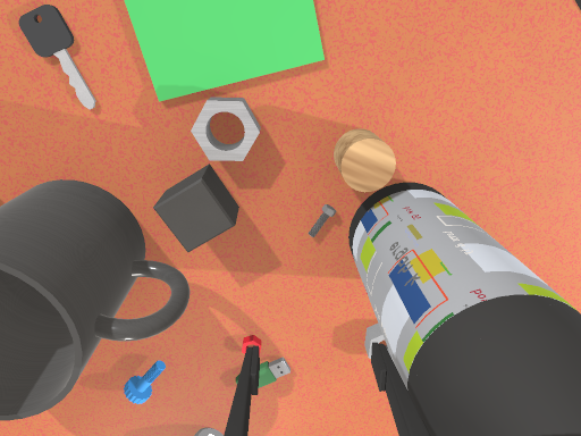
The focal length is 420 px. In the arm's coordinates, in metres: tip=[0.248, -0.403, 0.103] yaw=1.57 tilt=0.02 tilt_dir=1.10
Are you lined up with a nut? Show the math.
Nut: pixel (212, 142)
Where the gripper would land: (298, 231)
Offset right in the image ≈ -0.048 m
Offset up in the image ≈ 0.061 m
Image right, in the arm's axes = (cos(yaw), sin(yaw)) = (cos(1.57), sin(1.57)) = (0.001, 1.000)
Image up, in the arm's axes = (-sin(yaw), cos(yaw)) = (-1.000, 0.001)
Move = offset right · image right + offset up · image up = -0.048 · (0.001, 1.000) + 0.061 · (-1.000, 0.001) = (-0.061, -0.048) m
Target = tip + move = (0.248, -0.403) + (-0.061, -0.048) = (0.187, -0.451) m
Length of the move = √((-0.061)² + (-0.048)²) = 0.078 m
Lined up (within 0.02 m)? 0.078 ≥ 0.02, so no
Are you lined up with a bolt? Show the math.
Bolt: pixel (322, 219)
Where the gripper would land: (298, 231)
Offset right in the image ≈ 0.015 m
Offset up in the image ≈ 0.011 m
Image right, in the arm's axes = (cos(yaw), sin(yaw)) = (cos(1.57), sin(1.57)) = (0.001, 1.000)
Image up, in the arm's axes = (-sin(yaw), cos(yaw)) = (-1.000, 0.001)
Move = offset right · image right + offset up · image up = 0.015 · (0.001, 1.000) + 0.011 · (-1.000, 0.001) = (-0.011, 0.015) m
Target = tip + move = (0.248, -0.403) + (-0.011, 0.015) = (0.237, -0.388) m
Length of the move = √((-0.011)² + 0.015²) = 0.019 m
Lined up (within 0.02 m)? 0.019 < 0.02, so yes
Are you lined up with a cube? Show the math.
Cube: pixel (198, 208)
Where the gripper would land: (298, 231)
Offset right in the image ≈ -0.056 m
Offset up in the image ≈ 0.030 m
Image right, in the arm's axes = (cos(yaw), sin(yaw)) = (cos(1.57), sin(1.57)) = (0.001, 1.000)
Image up, in the arm's axes = (-sin(yaw), cos(yaw)) = (-1.000, 0.001)
Move = offset right · image right + offset up · image up = -0.056 · (0.001, 1.000) + 0.030 · (-1.000, 0.001) = (-0.030, -0.056) m
Target = tip + move = (0.248, -0.403) + (-0.030, -0.056) = (0.218, -0.459) m
Length of the move = √((-0.030)² + (-0.056)²) = 0.064 m
Lined up (within 0.02 m)? 0.064 ≥ 0.02, so no
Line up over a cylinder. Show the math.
Cylinder: pixel (364, 160)
Where the gripper would land: (298, 231)
Offset right in the image ≈ 0.034 m
Offset up in the image ≈ 0.053 m
Image right, in the arm's axes = (cos(yaw), sin(yaw)) = (cos(1.57), sin(1.57)) = (0.001, 1.000)
Image up, in the arm's axes = (-sin(yaw), cos(yaw)) = (-1.000, 0.001)
Move = offset right · image right + offset up · image up = 0.034 · (0.001, 1.000) + 0.053 · (-1.000, 0.001) = (-0.053, 0.034) m
Target = tip + move = (0.248, -0.403) + (-0.053, 0.034) = (0.195, -0.369) m
Length of the move = √((-0.053)² + 0.034²) = 0.063 m
Lined up to begin with (within 0.02 m)? 0.063 ≥ 0.02, so no
